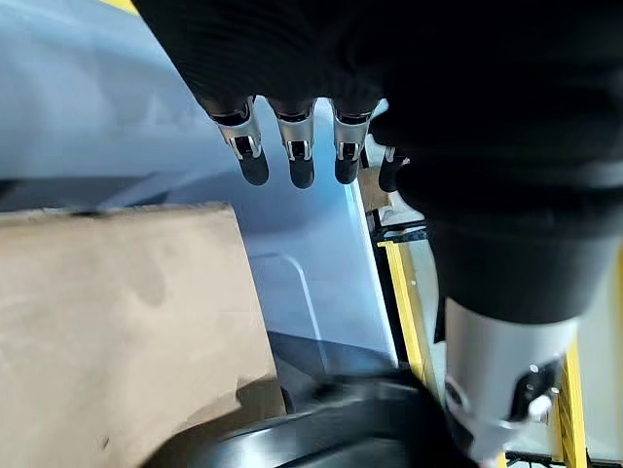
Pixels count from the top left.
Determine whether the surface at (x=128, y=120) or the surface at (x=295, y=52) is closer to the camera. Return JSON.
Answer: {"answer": "surface at (x=295, y=52)"}
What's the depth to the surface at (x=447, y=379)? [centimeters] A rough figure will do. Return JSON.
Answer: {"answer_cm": 9}
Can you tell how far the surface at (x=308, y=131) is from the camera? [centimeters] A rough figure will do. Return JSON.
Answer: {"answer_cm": 15}
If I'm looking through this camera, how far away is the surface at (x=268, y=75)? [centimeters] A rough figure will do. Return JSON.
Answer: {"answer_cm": 7}
